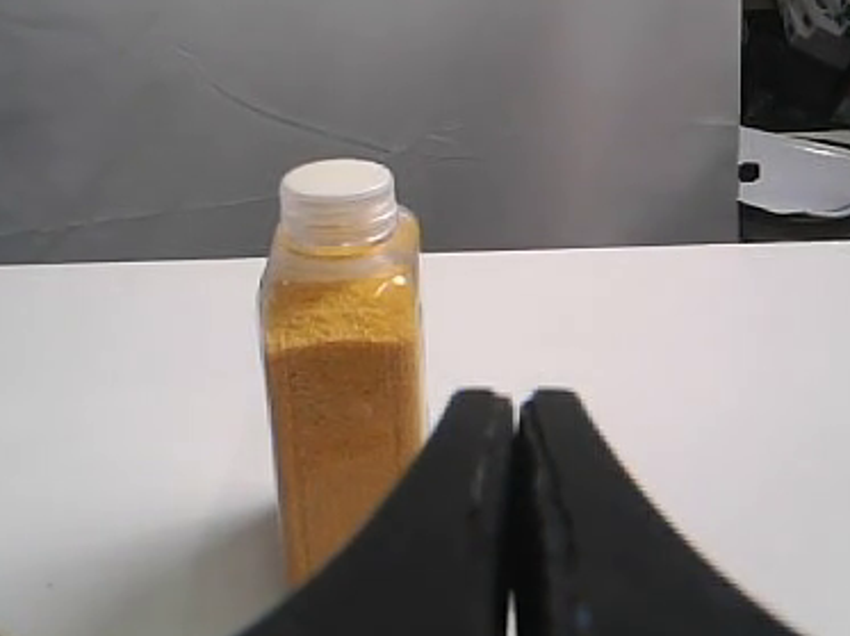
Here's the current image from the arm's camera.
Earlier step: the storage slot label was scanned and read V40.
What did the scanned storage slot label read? V40
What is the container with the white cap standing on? A white tabletop
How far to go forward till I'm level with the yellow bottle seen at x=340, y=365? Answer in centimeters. 23.2 centimetres.
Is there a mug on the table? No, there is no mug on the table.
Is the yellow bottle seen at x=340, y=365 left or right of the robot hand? Left.
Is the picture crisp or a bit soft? A bit soft
